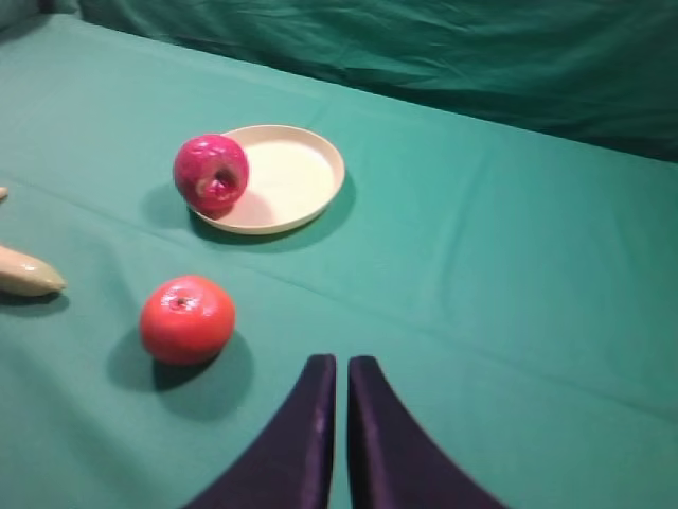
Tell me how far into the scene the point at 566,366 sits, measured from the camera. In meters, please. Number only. 0.450
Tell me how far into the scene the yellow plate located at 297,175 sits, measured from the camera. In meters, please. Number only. 0.619
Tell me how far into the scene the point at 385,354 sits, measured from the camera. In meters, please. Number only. 0.457
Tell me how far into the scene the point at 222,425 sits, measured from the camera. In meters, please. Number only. 0.414
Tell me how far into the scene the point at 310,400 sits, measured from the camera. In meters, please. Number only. 0.095
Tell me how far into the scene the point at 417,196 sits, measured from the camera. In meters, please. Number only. 0.600
